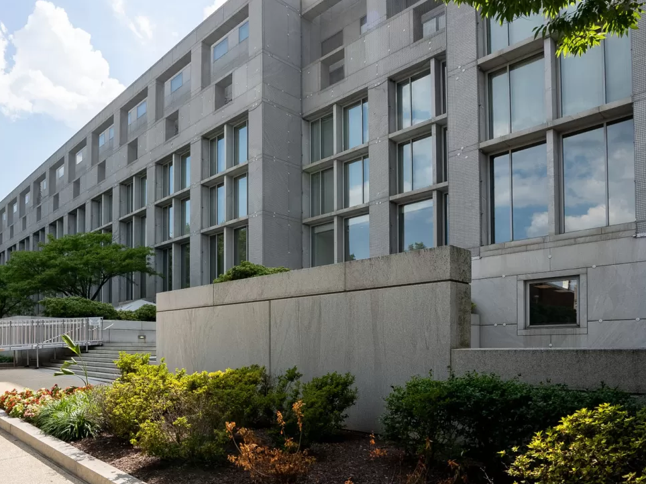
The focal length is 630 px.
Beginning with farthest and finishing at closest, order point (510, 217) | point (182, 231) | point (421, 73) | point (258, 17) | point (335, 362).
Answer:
point (182, 231) > point (258, 17) > point (421, 73) > point (510, 217) > point (335, 362)

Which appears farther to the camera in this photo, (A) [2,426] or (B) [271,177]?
(B) [271,177]

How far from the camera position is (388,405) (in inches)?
275

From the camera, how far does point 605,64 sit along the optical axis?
1737 centimetres

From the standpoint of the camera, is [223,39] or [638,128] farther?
[223,39]

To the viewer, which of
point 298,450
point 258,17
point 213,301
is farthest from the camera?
point 258,17

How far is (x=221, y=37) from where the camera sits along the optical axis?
3202 centimetres

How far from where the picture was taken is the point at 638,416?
4.69m

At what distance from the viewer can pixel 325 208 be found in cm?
2844

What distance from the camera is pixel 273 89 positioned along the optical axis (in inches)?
1108

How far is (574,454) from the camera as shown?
432cm

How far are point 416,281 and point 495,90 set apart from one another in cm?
1374

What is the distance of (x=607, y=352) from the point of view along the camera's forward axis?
6469 millimetres

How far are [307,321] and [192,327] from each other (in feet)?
13.3

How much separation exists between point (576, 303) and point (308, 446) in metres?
11.9

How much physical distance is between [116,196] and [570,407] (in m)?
39.0

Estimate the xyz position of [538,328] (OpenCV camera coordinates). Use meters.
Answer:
(5.78, 2.33, 17.75)

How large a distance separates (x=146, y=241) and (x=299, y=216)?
42.0 feet

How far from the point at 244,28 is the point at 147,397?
2537 centimetres

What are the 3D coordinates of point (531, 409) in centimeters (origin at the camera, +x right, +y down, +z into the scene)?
(180, 145, 575)

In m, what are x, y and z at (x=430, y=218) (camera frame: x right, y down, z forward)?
(3.83, -0.85, 23.14)

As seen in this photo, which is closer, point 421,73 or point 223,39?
point 421,73

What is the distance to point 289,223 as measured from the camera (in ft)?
93.4
